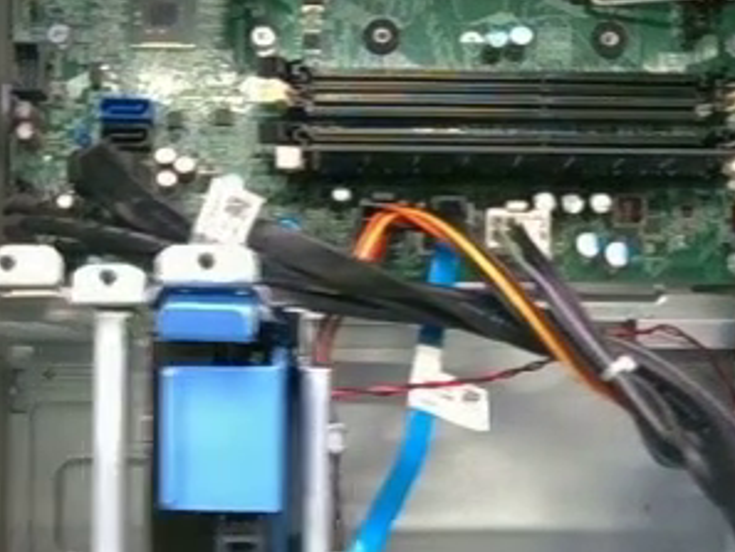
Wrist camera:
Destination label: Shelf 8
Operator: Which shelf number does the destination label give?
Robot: Shelf 8
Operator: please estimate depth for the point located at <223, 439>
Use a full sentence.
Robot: Looking through the camera, the point located at <223, 439> is about 17.5 cm away.
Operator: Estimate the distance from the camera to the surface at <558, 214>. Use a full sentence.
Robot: From where the picture was taken, the surface at <558, 214> is about 32.6 cm away.
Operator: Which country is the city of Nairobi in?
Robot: Kenya
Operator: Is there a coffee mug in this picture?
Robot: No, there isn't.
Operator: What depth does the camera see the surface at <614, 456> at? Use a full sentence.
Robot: In camera coordinates, the surface at <614, 456> has a depth of 34.1 cm.
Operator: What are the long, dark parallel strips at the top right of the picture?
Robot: They are memory slots on a green circuit board.
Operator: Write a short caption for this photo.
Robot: Inside an open desktop computer
